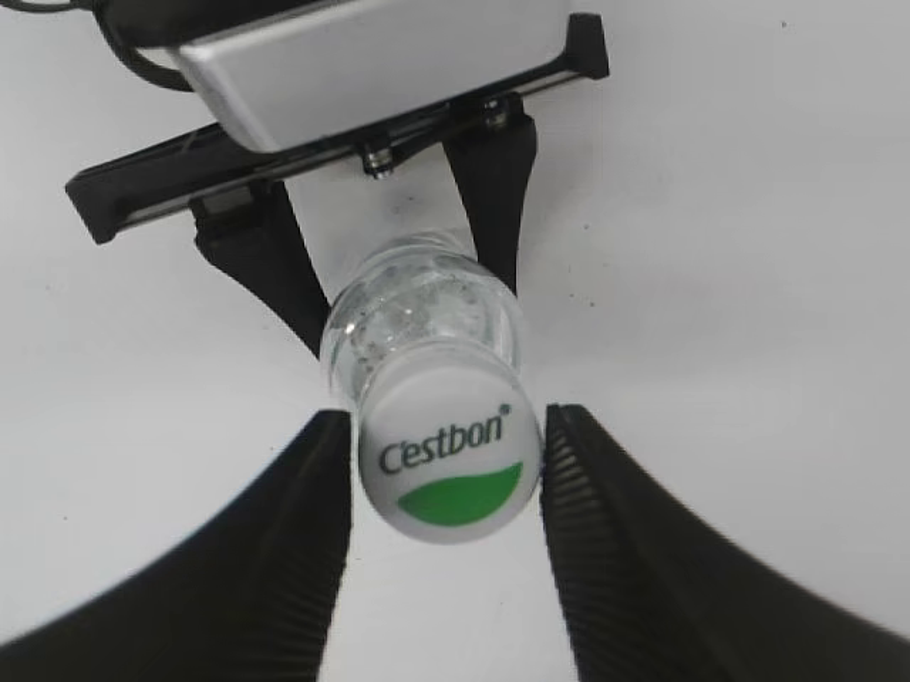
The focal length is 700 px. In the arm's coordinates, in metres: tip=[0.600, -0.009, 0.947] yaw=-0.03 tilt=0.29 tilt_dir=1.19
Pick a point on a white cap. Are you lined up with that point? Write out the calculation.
White cap: at (448, 466)
Where the gripper would land: (451, 460)
Offset right in the picture ≈ -0.002 m
Offset up in the picture ≈ 0.000 m
Picture right, in the arm's axes = (cos(yaw), sin(yaw)) = (cos(-0.03), sin(-0.03)) = (1.000, -0.030)
Picture up, in the arm's axes = (-sin(yaw), cos(yaw)) = (0.030, 1.000)
Move = offset right × picture right + offset up × picture up = -0.002 × (1.000, -0.030) + 0.000 × (0.030, 1.000) = (-0.002, 0.000) m
Target = tip + move = (0.600, -0.009) + (-0.002, 0.000) = (0.598, -0.009) m
Length of the move = √((-0.002)² + 0.000²) = 0.002 m
Lined up (within 0.02 m)? 0.002 < 0.02, so yes
